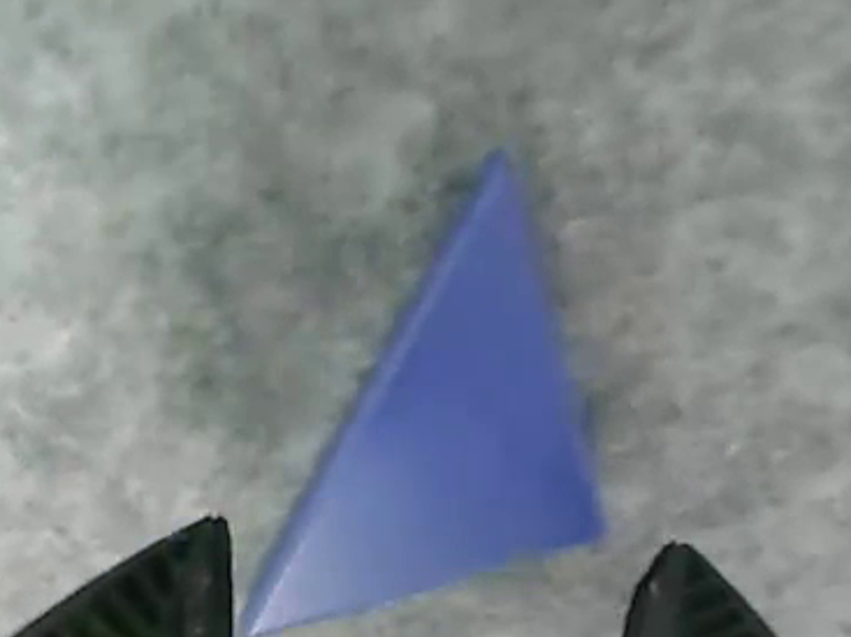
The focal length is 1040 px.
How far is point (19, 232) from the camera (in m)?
0.126
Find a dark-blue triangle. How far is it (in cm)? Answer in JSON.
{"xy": [457, 422], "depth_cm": 12.3}
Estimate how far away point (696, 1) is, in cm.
11.5
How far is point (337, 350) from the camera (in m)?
0.130
